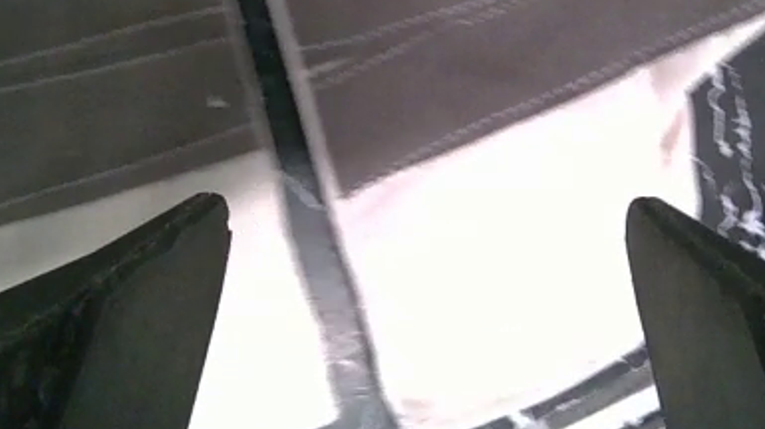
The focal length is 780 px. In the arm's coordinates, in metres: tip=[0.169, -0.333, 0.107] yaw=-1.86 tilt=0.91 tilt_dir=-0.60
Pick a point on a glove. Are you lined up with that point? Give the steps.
Glove: pixel (499, 34)
Going straight down, the gripper lands at: (315, 171)
Gap right in the picture: about 0.061 m
Gap up in the picture: about 0.043 m
Picture right, in the arm's axes = (cos(yaw), sin(yaw)) = (cos(-1.86), sin(-1.86)) = (-0.285, -0.958)
Picture up, in the arm's axes = (-sin(yaw), cos(yaw)) = (0.958, -0.285)
Move = gap right * picture right + gap up * picture up = 0.061 * (-0.285, -0.958) + 0.043 * (0.958, -0.285) = (0.024, -0.071) m
Target = tip + move = (0.169, -0.333) + (0.024, -0.071) = (0.193, -0.404) m
Length of the move = sqrt(0.024^2 + (-0.071)^2) = 0.075 m
Lined up (within 0.02 m)? 0.075 >= 0.02, so no
